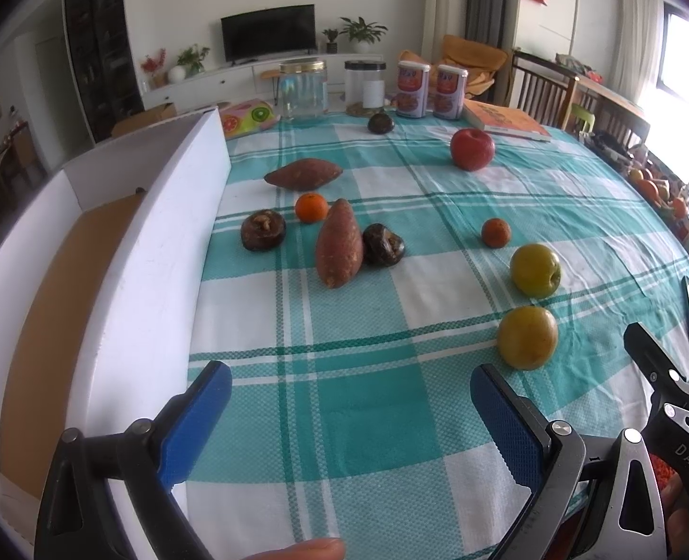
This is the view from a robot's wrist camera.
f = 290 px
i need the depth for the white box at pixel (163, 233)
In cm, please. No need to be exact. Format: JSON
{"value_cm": 18}
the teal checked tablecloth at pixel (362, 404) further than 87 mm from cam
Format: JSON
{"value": true}
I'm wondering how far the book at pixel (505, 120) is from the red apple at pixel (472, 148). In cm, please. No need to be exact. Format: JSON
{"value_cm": 30}
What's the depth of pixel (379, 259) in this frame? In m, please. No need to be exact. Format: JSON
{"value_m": 0.25}
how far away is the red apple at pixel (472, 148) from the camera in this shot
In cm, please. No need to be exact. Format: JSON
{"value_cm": 35}
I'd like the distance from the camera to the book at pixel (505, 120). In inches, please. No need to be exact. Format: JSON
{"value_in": 20}
